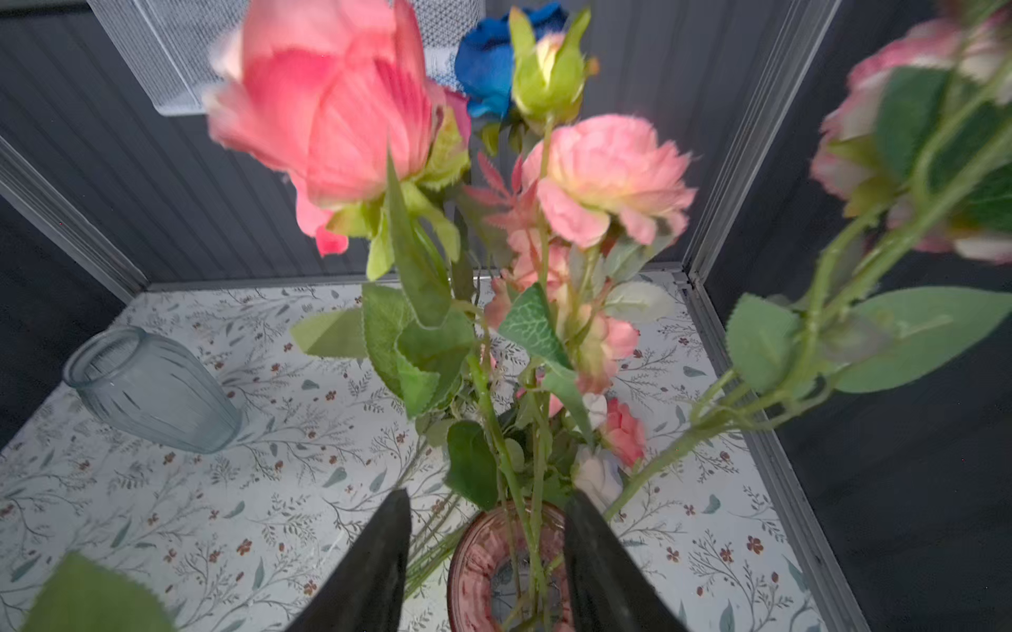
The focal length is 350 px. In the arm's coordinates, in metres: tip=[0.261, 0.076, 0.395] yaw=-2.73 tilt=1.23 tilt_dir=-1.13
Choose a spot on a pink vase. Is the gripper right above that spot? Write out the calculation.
Pink vase: pixel (479, 586)
Where the gripper would land: (514, 628)
Offset right in the image ≈ -0.020 m
Offset up in the image ≈ 0.010 m
Image right, in the arm's axes = (cos(yaw), sin(yaw)) = (cos(-2.73), sin(-2.73)) = (-0.916, -0.400)
Image up, in the arm's axes = (-sin(yaw), cos(yaw)) = (0.400, -0.916)
Move = offset right × image right + offset up × image up = -0.020 × (-0.916, -0.400) + 0.010 × (0.400, -0.916) = (0.022, -0.001) m
Goal = tip + move = (0.261, 0.076) + (0.022, -0.001) = (0.283, 0.075) m
Distance to move = √(0.022² + (-0.001)²) = 0.022 m
Lined up (within 0.02 m)? 0.022 ≥ 0.02, so no
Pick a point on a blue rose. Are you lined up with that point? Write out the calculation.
Blue rose: pixel (483, 67)
Where the gripper would land: (514, 628)
Offset right in the image ≈ 0.005 m (measured parallel to the ground, though from here the point appears left of the landing spot)
Offset up in the image ≈ 0.171 m
Image right, in the arm's axes = (cos(yaw), sin(yaw)) = (cos(-2.73), sin(-2.73)) = (-0.916, -0.400)
Image up, in the arm's axes = (-sin(yaw), cos(yaw)) = (0.400, -0.916)
Move = offset right × image right + offset up × image up = 0.005 × (-0.916, -0.400) + 0.171 × (0.400, -0.916) = (0.064, -0.159) m
Goal = tip + move = (0.261, 0.076) + (0.064, -0.159) = (0.325, -0.083) m
Distance to move = √(0.064² + (-0.159)²) = 0.171 m
Lined up (within 0.02 m)? 0.171 ≥ 0.02, so no
